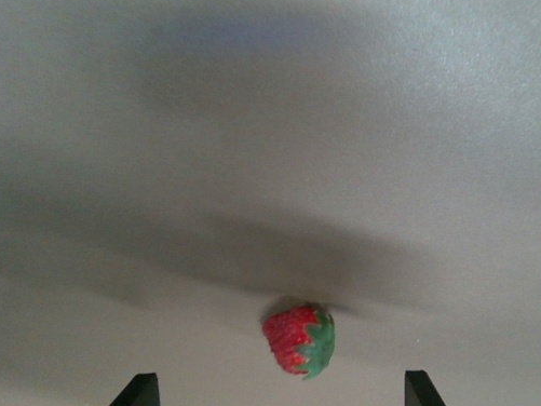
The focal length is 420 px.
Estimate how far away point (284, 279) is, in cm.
20.1
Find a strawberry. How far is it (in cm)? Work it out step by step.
Location: (299, 334)
Endpoints: (290, 309), (318, 373)
Size in pixels = √((318 - 290)² + (373 - 309)²) = 70 px
True size ≈ 3.2 cm
Depth = focal length · true size / size in pixels = 420 · 3.2 / 70 = 19.2 cm
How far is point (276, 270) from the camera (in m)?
0.199
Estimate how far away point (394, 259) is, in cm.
19.3
